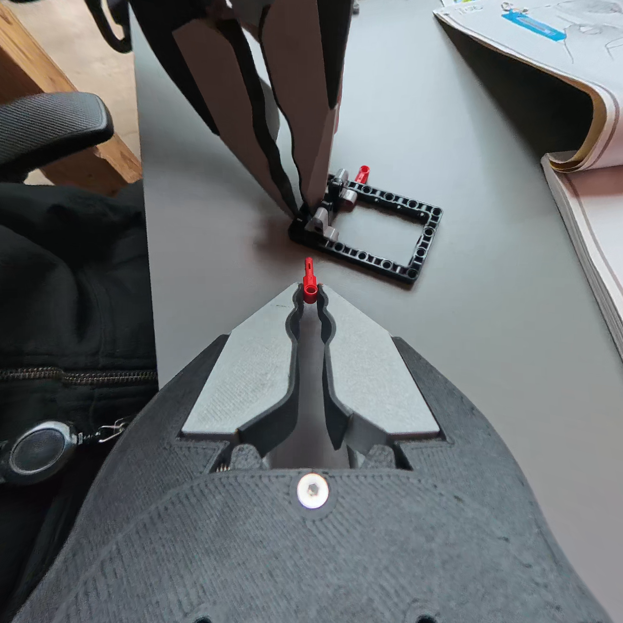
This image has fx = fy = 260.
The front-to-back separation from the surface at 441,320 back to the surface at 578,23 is five centimetres.
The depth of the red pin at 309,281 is fourteen centimetres.
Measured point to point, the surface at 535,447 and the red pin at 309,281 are fourteen centimetres apart.
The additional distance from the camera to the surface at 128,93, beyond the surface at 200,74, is one hundred sixteen centimetres.
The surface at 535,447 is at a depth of thirteen centimetres.
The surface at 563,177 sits seventeen centimetres from the camera.
